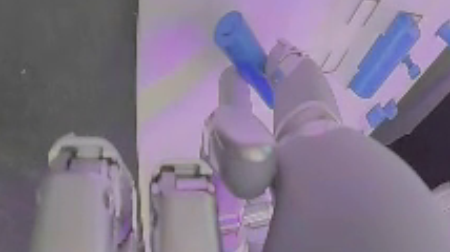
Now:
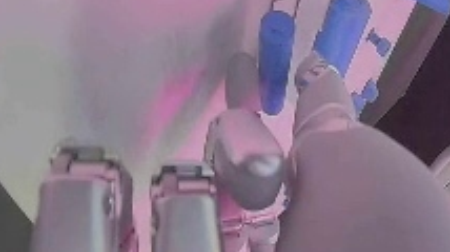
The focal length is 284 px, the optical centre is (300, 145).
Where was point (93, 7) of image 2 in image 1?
out of view
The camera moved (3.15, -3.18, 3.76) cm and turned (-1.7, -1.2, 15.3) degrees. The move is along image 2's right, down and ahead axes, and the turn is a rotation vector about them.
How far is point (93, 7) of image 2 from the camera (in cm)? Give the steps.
Match in image 1: out of view, so can't triangulate
Estimated depth ≈ 6.5 cm
